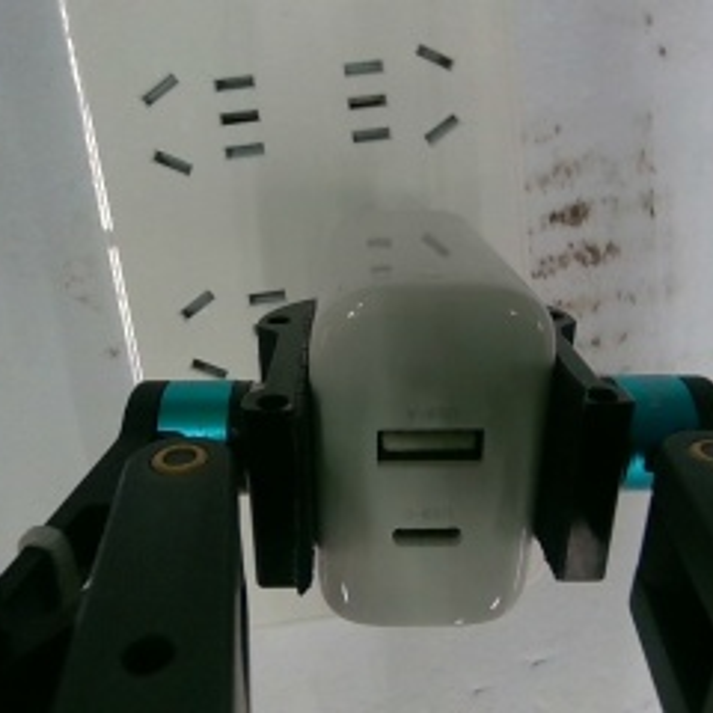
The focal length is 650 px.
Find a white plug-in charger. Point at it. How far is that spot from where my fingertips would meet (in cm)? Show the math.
Where the fingertips would meet: at (397, 393), depth ≈ 11.2 cm
White plug-in charger: at (432, 325), depth ≈ 8.1 cm
Ahead = object depth - fingertip depth = 8.1 - 11.2 = -3.1 cm
Right of the fingertips ≈ 0.2 cm
Down from the fingertips ≈ -1.0 cm
Total distance = sqrt(ahead^2 + right^2 + down^2) = sqrt((-3.1)^2 + 0.2^2 + (-1.0)^2) = 3.3 cm
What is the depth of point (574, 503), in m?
0.083
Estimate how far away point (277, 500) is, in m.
0.081
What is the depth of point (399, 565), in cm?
9.2
